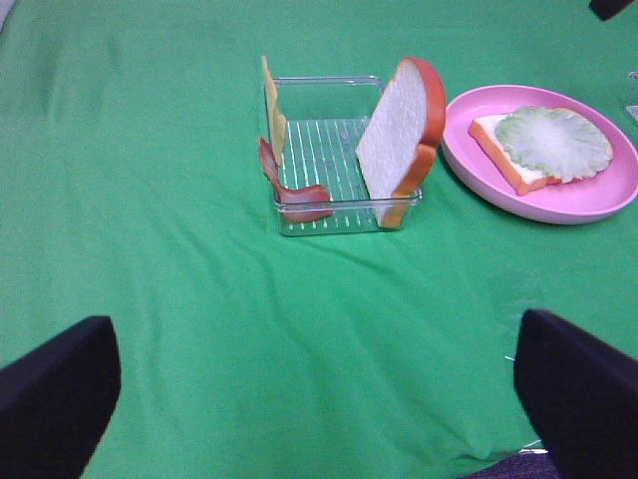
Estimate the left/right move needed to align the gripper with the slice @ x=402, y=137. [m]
0.079 m to the right
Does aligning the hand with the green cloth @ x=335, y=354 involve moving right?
yes
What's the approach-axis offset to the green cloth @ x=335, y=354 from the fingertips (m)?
0.223 m
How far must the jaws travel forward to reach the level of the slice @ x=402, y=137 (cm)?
32.6 cm
